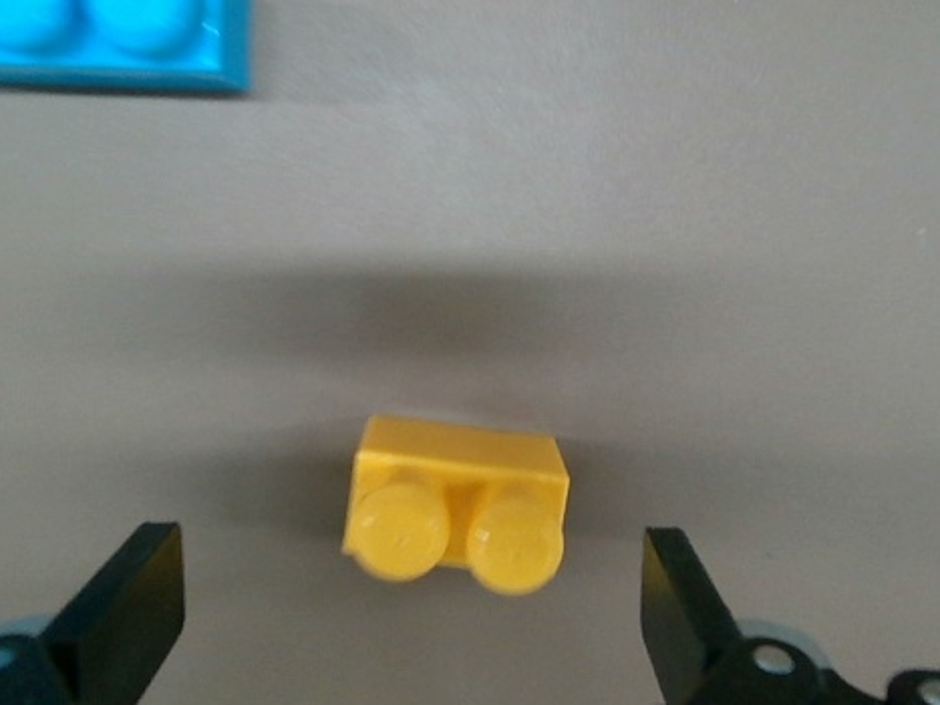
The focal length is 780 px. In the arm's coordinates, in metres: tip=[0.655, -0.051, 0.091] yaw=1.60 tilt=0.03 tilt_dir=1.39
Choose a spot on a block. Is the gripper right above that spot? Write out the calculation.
Block: at (455, 496)
Spot straight below the gripper: (425, 402)
Gap right in the picture: about 0.009 m
Gap up in the picture: about -0.018 m
Picture right, in the arm's axes = (cos(yaw), sin(yaw)) = (cos(1.60), sin(1.60)) = (-0.029, 1.000)
Picture up, in the arm's axes = (-sin(yaw), cos(yaw)) = (-1.000, -0.029)
Move = gap right * picture right + gap up * picture up = 0.009 * (-0.029, 1.000) + (-0.018) * (-1.000, -0.029) = (0.018, 0.010) m
Target = tip + move = (0.655, -0.051) + (0.018, 0.010) = (0.673, -0.041) m
Distance to move = sqrt(0.018^2 + 0.010^2) = 0.021 m
Lined up (within 0.02 m)? 0.021 >= 0.02, so no
